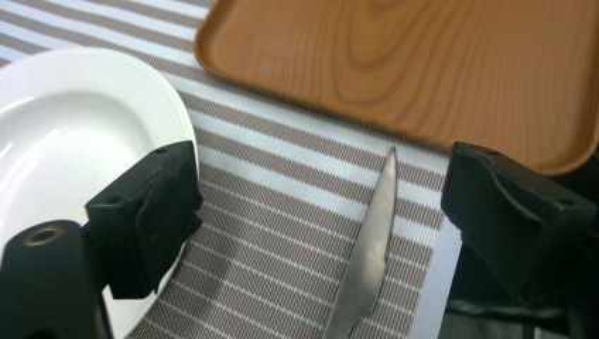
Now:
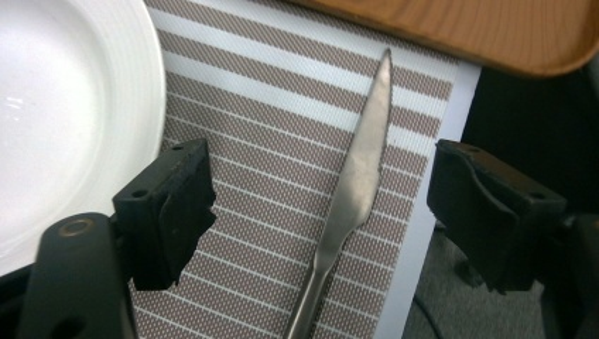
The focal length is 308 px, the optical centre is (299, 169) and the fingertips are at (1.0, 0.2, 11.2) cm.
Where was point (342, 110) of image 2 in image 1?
[351, 202]
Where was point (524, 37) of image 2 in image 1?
[521, 138]
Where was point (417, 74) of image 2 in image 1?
[421, 170]
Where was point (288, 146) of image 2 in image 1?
[301, 233]
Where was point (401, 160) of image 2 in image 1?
[407, 250]
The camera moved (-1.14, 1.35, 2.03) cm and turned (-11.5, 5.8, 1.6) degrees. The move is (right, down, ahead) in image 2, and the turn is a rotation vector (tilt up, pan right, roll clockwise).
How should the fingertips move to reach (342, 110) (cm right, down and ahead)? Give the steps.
In image 1: (351, 202)
Lens distortion: small
Corrected for the turn = (351, 202) rotated by (11.5, -5.8, -1.6) degrees = (319, 139)
Shift in y = 139 - 110 = 29 px
Pixels from centre = 139 - 169 = -30 px
Depth = (focal length × move down - pixels from centre × move ahead) / shift = (308 × 1.35 - (-30) × 2.03) / 29 = (415.8 - (-60.9)) / 29 = 476.7 / 29 = 16.4 cm
Right of the camera = (x - centre x) × depth / focal length = (342 - 299) × 16.4 / 308 = 2.3 cm
Down from the camera = (y - centre y) × depth / focal length = (110 - 169) × 16.4 / 308 = -3.1 cm
Offset = (right, down, depth) - fingertips = (2.3, -3.1, 16.4) - (1.0, 0.2, 11.2) = (1.3, -3.3, 5.2) cm
Would closing now pinch that exact spot? no
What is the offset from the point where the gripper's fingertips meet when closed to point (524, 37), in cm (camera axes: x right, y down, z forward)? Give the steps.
In image 1: (521, 138)
Lens distortion: small
Corrected for the turn = (521, 138) rotated by (11.5, -5.8, -1.6) degrees = (483, 72)
Shift in x = 483 - 524 = -41 px
Pixels from centre = 483 - 299 = 184 px
Depth = (focal length × move right - pixels from centre × move ahead) / shift = (308 × (-1.14) - 184 × 2.03) / (-41) = (-351.12 - 373.52) / (-41) = -724.64 / (-41) = 17.7 cm
Right of the camera ≈ 13.1 cm
Down from the camera ≈ -7.7 cm
Offset = (right, down, depth) - fingertips = (13.1, -7.7, 17.7) - (1.0, 0.2, 11.2) = (12.1, -7.9, 6.5) cm
Would closing now pinch that exact spot? no
